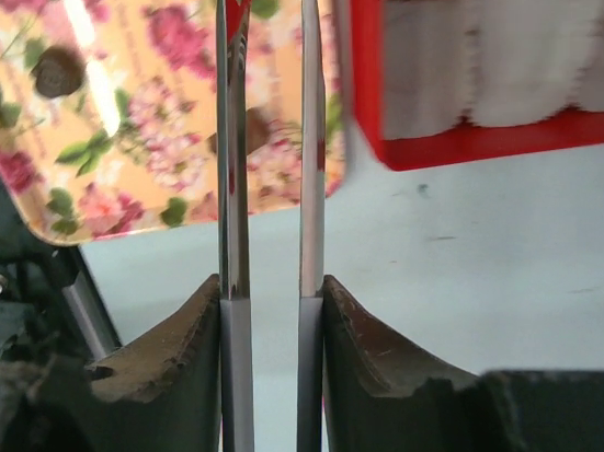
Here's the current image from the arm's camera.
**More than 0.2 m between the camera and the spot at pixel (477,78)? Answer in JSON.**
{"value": true}

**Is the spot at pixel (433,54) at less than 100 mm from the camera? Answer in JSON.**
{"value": false}

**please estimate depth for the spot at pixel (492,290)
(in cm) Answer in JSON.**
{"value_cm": 39.5}

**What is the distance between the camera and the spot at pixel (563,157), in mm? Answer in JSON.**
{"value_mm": 334}

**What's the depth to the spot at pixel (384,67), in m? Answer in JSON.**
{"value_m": 0.278}

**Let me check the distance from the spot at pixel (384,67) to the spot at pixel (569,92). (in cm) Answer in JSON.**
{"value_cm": 11.1}

